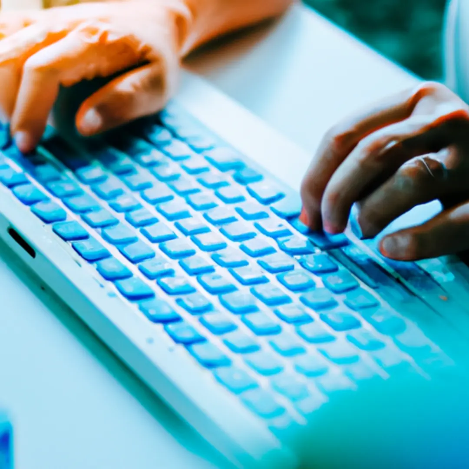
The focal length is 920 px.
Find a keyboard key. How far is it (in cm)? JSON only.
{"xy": [235, 379], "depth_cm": 32.4}
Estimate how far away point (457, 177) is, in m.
0.39
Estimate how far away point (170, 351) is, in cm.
33.3
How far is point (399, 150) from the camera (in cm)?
38.7
